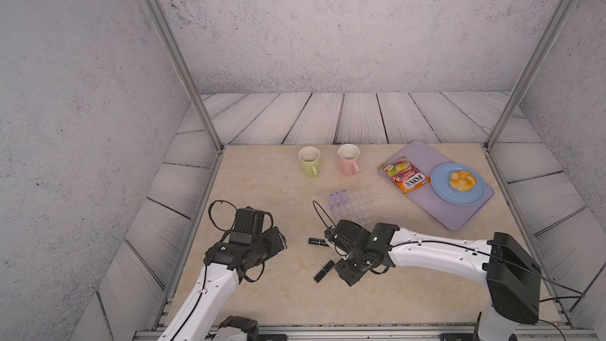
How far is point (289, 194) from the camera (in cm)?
107.9
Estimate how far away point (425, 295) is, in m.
0.837
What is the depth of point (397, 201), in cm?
105.2
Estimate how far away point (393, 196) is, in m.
1.067
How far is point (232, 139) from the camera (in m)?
1.260
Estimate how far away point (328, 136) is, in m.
1.245
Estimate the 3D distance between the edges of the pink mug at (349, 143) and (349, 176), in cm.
12.8
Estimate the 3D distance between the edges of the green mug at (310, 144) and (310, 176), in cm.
12.5
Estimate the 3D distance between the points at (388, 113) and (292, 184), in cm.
47.1
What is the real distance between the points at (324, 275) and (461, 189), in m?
0.586
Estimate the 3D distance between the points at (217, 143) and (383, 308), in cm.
92.6
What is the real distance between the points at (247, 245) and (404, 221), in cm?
56.4
